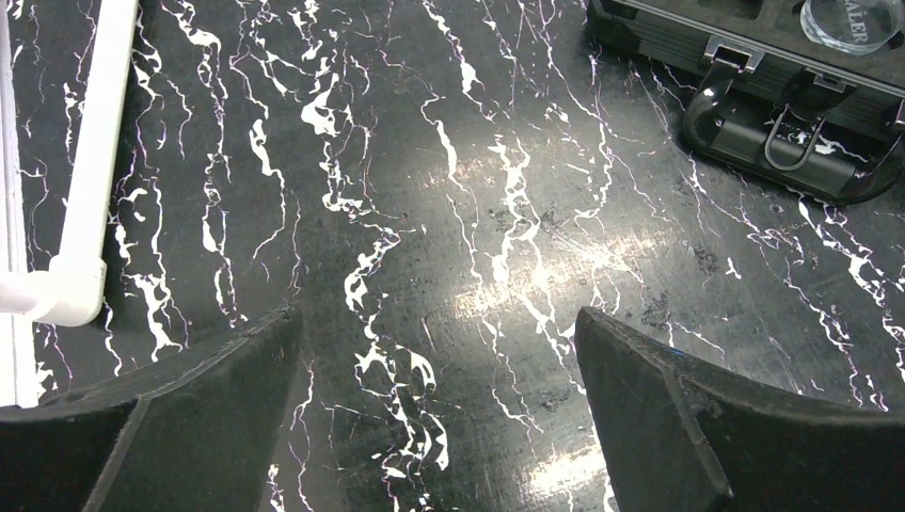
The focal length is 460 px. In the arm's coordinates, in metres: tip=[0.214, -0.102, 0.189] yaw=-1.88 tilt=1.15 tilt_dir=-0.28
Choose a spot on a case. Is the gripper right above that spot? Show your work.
Case: at (736, 42)
Spot straight below the gripper: (459, 355)
Gap right in the image ≈ 0.190 m
Gap up in the image ≈ 0.198 m
Image right, in the arm's axes = (cos(yaw), sin(yaw)) = (cos(-1.88), sin(-1.88)) = (-0.304, -0.953)
Image up, in the arm's axes = (-sin(yaw), cos(yaw)) = (0.953, -0.304)
Move = gap right · image right + gap up · image up = 0.190 · (-0.304, -0.953) + 0.198 · (0.953, -0.304) = (0.131, -0.241) m
New position = tip + move = (0.214, -0.102) + (0.131, -0.241) = (0.345, -0.343) m
Distance to move = √(0.131² + (-0.241)²) = 0.274 m
Lined up (within 0.02 m)? 0.274 ≥ 0.02, so no
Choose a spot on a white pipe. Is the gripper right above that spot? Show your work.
White pipe: at (64, 290)
Spot straight below the gripper: (459, 355)
Gap right in the image ≈ -0.268 m
Gap up in the image ≈ 0.041 m
Image right, in the arm's axes = (cos(yaw), sin(yaw)) = (cos(-1.88), sin(-1.88)) = (-0.304, -0.953)
Image up, in the arm's axes = (-sin(yaw), cos(yaw)) = (0.953, -0.304)
Move = gap right · image right + gap up · image up = -0.268 · (-0.304, -0.953) + 0.041 · (0.953, -0.304) = (0.121, 0.243) m
New position = tip + move = (0.214, -0.102) + (0.121, 0.243) = (0.335, 0.141) m
Distance to move = √(0.121² + 0.243²) = 0.271 m
Lined up (within 0.02 m)? 0.271 ≥ 0.02, so no
